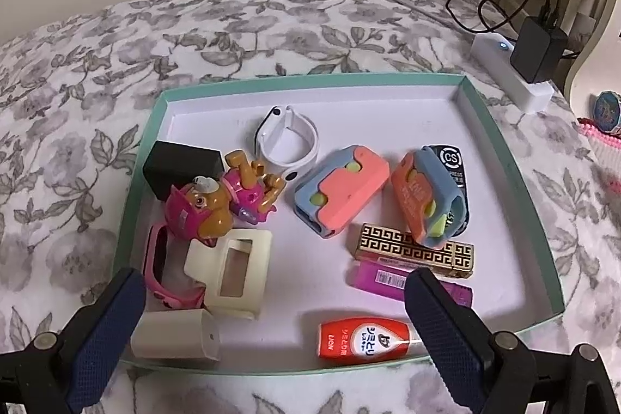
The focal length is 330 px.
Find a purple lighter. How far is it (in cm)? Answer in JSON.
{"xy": [389, 278], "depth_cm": 18.7}
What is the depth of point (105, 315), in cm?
8.0
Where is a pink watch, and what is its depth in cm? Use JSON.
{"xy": [152, 269], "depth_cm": 19.7}
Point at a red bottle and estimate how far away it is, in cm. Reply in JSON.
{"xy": [361, 341], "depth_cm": 16.1}
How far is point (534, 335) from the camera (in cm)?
15.8
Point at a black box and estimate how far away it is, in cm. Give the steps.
Pixel: (182, 161)
Endpoints: (144, 178), (211, 149)
Size in pixels = sqrt((211 - 144)**2 + (178 - 149)**2) = 73 px
Actual size ~ 5.1 cm
Depth = focal length * actual size / size in pixels = 330 * 5.1 / 73 = 23.1 cm
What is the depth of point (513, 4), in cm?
42.5
